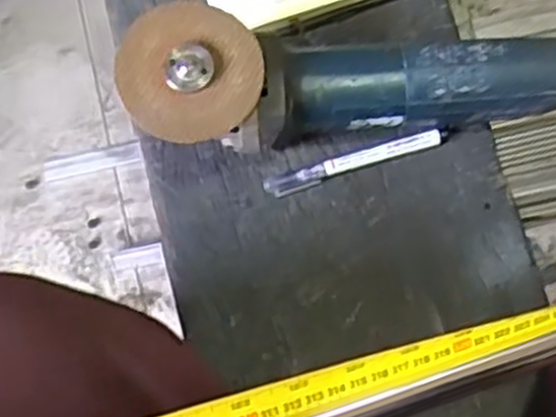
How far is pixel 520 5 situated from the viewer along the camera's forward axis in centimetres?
100.8

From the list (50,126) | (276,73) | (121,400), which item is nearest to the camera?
(121,400)

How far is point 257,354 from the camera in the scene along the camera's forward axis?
548 mm

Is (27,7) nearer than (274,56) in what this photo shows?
No

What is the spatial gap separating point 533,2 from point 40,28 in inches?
24.38

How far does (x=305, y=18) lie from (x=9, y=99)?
0.556 meters

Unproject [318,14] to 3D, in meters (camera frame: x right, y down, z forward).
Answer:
(0.030, -0.142, 0.592)

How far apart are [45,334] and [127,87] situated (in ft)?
0.601

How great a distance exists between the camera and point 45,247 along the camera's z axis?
0.981m

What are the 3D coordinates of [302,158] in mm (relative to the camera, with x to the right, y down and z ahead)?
(18, -36, 576)

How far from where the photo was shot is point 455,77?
520 mm

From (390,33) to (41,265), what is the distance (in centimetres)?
56.3

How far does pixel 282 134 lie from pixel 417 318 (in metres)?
0.157

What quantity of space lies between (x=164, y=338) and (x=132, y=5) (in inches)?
10.90

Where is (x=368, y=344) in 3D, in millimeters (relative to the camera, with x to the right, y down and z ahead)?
(63, 94, 550)

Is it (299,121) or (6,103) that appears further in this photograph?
(6,103)

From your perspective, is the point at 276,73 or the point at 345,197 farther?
the point at 345,197

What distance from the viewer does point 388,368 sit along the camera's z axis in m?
0.345

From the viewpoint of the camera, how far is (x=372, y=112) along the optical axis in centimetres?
52.9

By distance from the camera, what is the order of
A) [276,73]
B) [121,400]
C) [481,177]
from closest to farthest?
[121,400] < [276,73] < [481,177]

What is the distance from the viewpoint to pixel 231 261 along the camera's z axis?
560mm

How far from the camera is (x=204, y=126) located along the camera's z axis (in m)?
0.494

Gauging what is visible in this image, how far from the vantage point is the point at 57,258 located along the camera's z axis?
97.7cm
